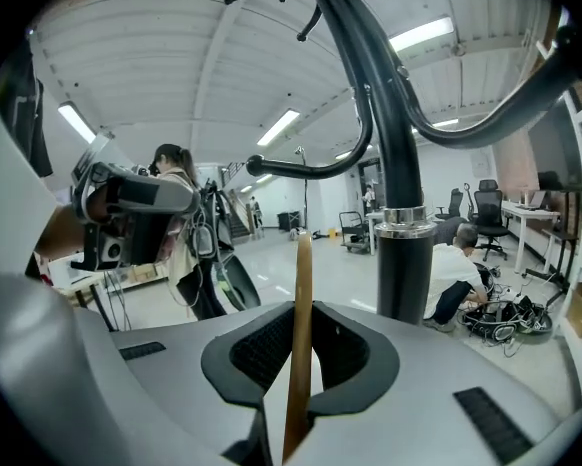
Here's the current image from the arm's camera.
Guess how far point (227, 159) is from the lens. Answer in metres. Format: JSON
=> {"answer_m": 3.74}
I need the actual distance from point (322, 195) to point (267, 109), not the on-screen one. Answer in metres. Format: JSON
=> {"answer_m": 2.76}
closest to cam between point (229, 125) and point (343, 288)? Format: JSON
=> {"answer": "point (343, 288)"}
Please determine whether point (331, 196) is closer to the camera than point (266, 255). Format: JSON
=> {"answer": false}
I want the depth gap: how far behind point (267, 109) is point (322, 195)? Answer in metres. Format: JSON
=> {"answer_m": 2.12}
